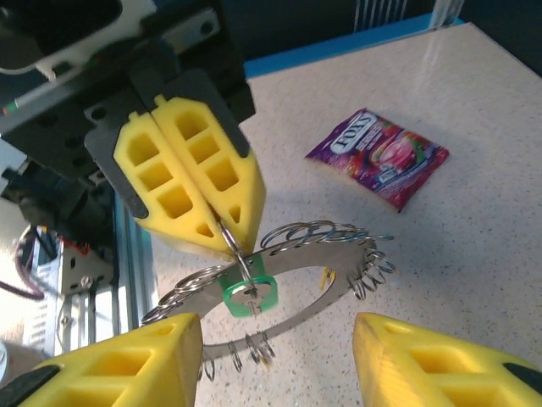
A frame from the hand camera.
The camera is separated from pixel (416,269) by 40.8 centimeters.
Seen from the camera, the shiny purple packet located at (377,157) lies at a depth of 47.4 centimeters.
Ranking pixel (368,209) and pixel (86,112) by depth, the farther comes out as pixel (368,209).
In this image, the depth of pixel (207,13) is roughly 14.0 centimeters.
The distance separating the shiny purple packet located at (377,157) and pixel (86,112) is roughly 41.2 centimeters.
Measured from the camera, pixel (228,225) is 12.3 centimeters away.
